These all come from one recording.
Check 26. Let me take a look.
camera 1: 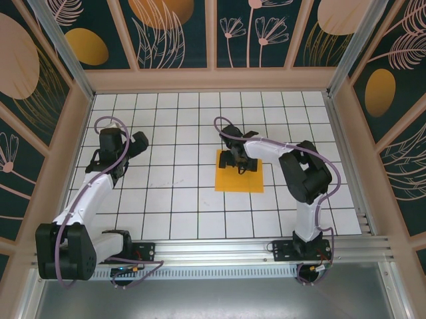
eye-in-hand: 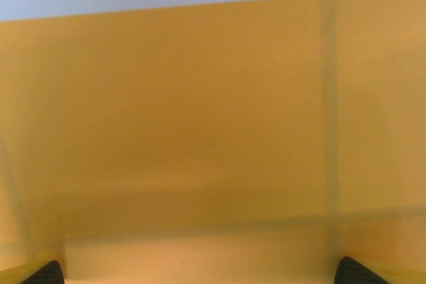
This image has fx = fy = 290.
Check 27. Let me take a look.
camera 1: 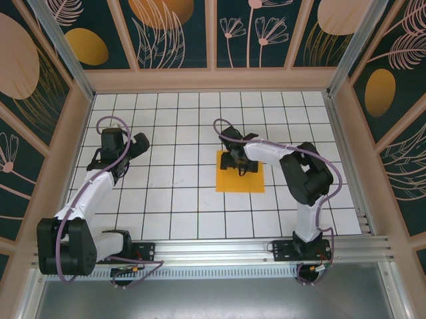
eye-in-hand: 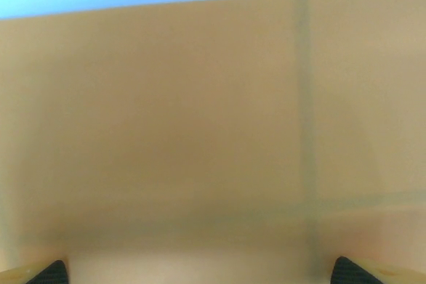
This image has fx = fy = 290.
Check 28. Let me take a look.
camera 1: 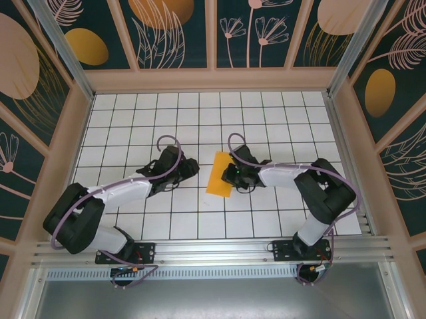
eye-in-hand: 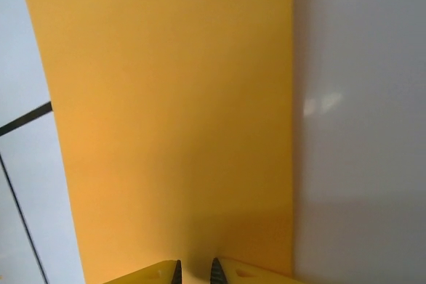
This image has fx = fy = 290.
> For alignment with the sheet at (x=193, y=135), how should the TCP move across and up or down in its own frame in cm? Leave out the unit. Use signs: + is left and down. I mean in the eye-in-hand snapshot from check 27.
(+0.2, -4.2)
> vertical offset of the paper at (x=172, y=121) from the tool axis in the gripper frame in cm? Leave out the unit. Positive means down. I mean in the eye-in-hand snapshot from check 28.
-4.7
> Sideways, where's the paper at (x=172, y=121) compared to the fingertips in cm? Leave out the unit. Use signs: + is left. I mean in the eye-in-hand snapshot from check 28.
+0.8
